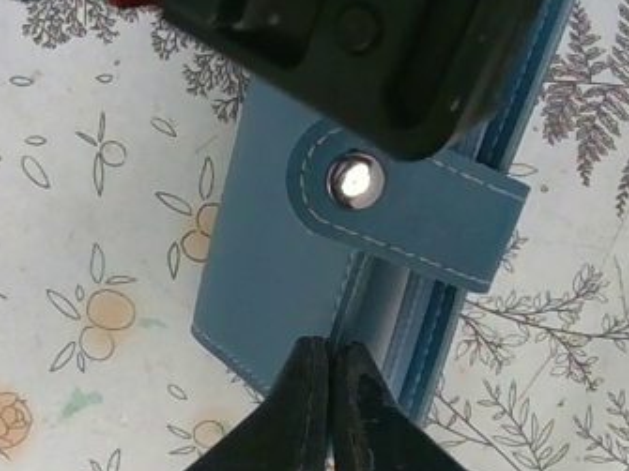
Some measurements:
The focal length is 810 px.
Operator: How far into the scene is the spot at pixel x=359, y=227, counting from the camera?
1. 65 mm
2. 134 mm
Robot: 2. 134 mm
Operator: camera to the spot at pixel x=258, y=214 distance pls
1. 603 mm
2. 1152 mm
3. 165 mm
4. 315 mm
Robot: 3. 165 mm
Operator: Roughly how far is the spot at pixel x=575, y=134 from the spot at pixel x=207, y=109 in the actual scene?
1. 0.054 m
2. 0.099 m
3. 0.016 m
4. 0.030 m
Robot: 2. 0.099 m
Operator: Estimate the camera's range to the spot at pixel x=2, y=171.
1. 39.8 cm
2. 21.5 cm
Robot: 2. 21.5 cm
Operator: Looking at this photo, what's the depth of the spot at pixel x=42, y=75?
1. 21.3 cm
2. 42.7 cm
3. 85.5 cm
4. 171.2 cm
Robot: 1. 21.3 cm
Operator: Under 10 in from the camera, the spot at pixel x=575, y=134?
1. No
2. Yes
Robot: 2. Yes
